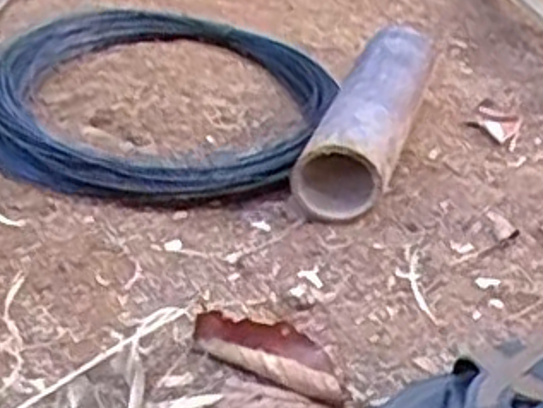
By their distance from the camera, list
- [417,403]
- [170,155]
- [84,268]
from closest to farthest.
[417,403] < [84,268] < [170,155]

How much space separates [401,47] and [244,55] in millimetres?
198

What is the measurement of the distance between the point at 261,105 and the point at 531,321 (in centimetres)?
38.8

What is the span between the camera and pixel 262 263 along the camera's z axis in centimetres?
74.1

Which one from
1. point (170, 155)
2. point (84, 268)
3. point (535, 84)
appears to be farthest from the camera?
point (535, 84)

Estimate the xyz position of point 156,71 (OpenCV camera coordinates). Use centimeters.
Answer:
(-11.2, -12.9, 100.4)

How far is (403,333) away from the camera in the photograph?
2.167 feet

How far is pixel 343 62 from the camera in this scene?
1.079 m

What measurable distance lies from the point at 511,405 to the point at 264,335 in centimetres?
16.6

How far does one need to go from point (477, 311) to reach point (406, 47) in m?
0.328

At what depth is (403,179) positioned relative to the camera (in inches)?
32.62

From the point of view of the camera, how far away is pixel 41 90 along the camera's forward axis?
936 mm

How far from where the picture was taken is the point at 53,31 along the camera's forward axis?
3.266 feet

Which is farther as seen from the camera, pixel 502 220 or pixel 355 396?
pixel 502 220

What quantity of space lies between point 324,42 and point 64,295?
48.2 centimetres

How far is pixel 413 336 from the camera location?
0.656 m

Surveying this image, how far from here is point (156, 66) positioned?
39.84 inches

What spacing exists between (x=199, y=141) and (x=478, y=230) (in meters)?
0.277

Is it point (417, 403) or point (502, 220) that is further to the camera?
point (502, 220)

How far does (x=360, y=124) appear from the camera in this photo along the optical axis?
0.778m

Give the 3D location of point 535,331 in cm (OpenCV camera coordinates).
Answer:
(16.7, 8.1, 66.0)

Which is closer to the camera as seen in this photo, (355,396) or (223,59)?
(355,396)

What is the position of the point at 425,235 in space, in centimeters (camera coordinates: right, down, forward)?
(11.3, 2.3, 76.1)
